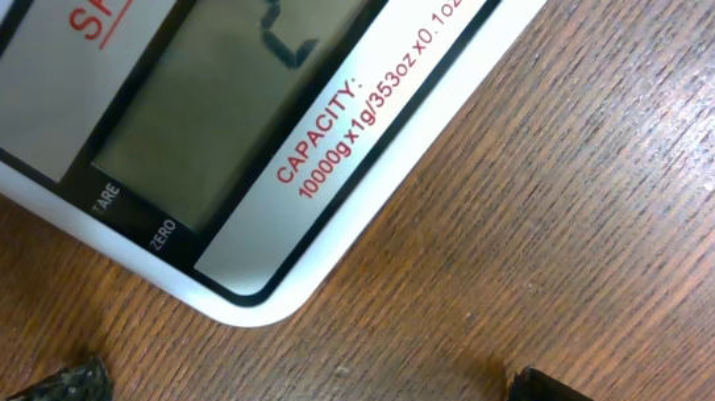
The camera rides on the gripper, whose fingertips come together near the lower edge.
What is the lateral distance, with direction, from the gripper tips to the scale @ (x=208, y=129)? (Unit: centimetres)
1.6 centimetres to the left
